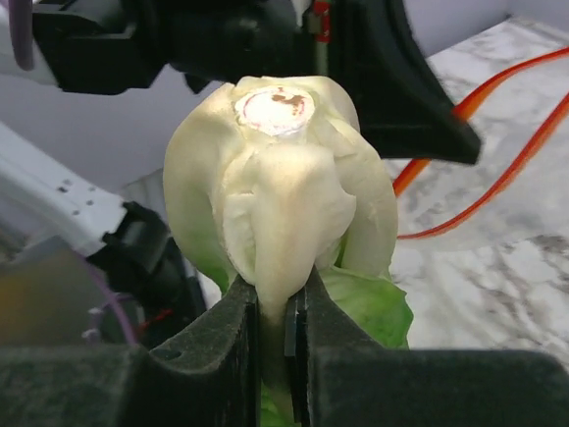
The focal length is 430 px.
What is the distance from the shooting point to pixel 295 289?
110mm

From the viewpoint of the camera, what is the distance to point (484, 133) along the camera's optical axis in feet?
1.997

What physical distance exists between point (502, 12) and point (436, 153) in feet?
2.559

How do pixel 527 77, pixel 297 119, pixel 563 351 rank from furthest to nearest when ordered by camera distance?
pixel 527 77
pixel 563 351
pixel 297 119

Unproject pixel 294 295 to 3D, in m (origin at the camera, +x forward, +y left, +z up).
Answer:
(0.108, -0.003, -0.021)

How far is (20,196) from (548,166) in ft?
2.025

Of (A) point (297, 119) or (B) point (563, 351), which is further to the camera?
(B) point (563, 351)

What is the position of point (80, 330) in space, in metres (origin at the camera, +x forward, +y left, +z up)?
(0.592, 0.280, -0.161)

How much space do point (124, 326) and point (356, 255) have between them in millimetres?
508

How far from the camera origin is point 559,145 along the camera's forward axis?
55.1 centimetres

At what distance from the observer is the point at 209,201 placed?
126 millimetres

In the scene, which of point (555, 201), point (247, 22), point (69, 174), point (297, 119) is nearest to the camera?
point (297, 119)

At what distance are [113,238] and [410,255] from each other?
0.342 m

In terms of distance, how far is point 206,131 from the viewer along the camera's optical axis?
12.0 cm

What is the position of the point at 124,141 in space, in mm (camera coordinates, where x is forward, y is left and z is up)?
(743, 275, 123)

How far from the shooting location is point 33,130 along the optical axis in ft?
2.223

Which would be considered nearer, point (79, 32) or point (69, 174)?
point (79, 32)

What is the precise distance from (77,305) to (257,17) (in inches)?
21.24

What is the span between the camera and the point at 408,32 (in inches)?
9.10

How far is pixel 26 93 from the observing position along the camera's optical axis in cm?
64.0

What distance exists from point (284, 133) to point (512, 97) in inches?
25.83

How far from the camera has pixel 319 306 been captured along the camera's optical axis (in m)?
0.098

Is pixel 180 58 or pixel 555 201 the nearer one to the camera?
pixel 180 58
